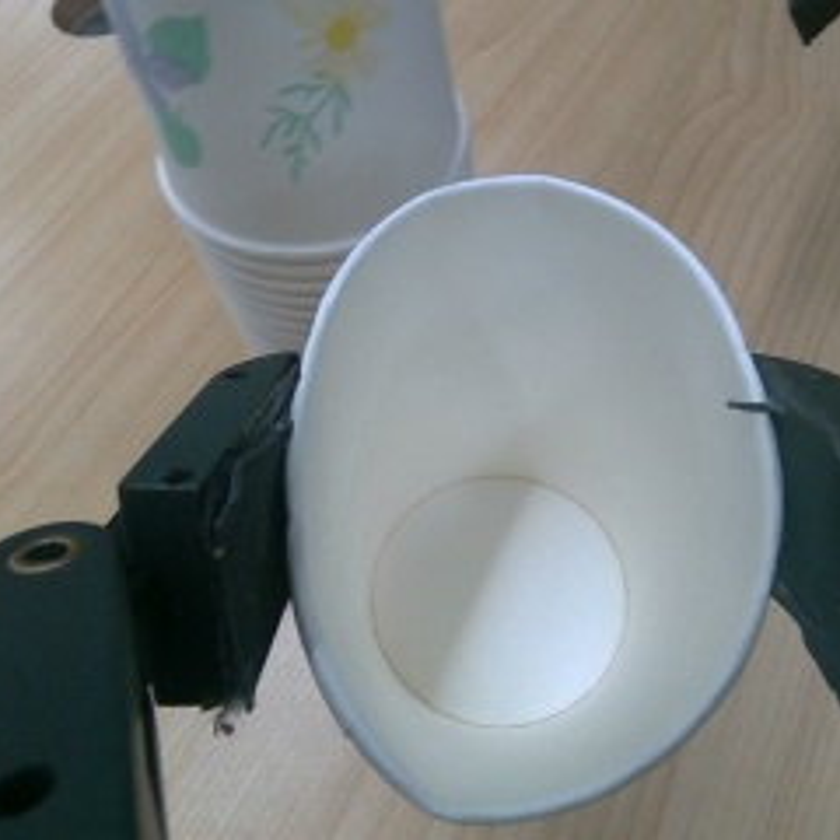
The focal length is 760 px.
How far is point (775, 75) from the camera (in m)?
0.325
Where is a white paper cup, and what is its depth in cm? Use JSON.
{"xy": [533, 481], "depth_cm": 16.1}
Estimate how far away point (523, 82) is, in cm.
32.7
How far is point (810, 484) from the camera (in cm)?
9.1
